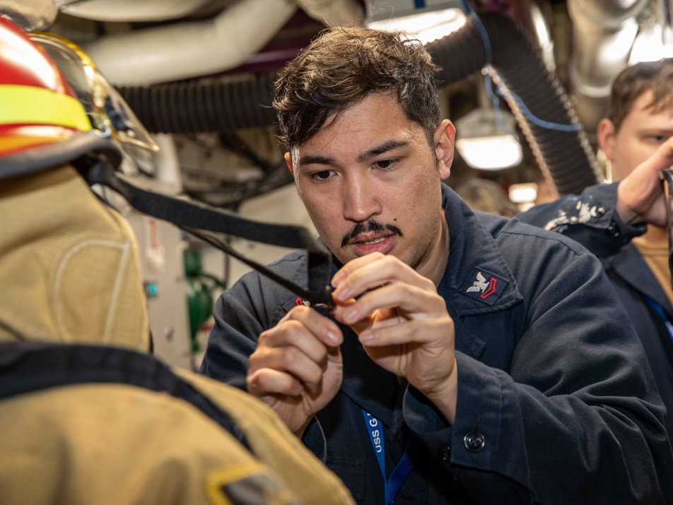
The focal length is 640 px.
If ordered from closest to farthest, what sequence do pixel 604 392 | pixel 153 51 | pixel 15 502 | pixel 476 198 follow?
1. pixel 15 502
2. pixel 604 392
3. pixel 153 51
4. pixel 476 198

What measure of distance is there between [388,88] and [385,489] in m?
0.94

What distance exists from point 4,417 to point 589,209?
198cm

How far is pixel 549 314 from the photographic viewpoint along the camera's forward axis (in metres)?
1.44

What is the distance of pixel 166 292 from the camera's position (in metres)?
3.94

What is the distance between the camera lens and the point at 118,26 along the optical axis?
4.56m

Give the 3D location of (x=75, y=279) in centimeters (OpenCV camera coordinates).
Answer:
(-28, 3, 68)

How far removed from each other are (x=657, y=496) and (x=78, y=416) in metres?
1.22

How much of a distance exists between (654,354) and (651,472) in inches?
32.5

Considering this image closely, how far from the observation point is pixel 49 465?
0.52 m

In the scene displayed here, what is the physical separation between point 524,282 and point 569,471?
0.51m

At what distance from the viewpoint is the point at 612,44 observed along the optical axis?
3.86 metres

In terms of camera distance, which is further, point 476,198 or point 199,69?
point 476,198

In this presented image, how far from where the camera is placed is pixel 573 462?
46.7 inches

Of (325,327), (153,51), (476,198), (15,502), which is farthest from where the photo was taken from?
(476,198)

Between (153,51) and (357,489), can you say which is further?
(153,51)

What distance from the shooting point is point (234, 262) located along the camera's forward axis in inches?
243

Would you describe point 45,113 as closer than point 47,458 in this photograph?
No

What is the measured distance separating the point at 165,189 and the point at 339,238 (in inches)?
93.1

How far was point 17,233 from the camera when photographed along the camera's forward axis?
0.64 m

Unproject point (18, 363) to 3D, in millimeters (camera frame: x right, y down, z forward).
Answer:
(-277, 97, 560)

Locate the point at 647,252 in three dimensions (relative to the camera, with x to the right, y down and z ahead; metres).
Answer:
(1.08, 0.00, 2.24)

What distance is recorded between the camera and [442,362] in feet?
3.70
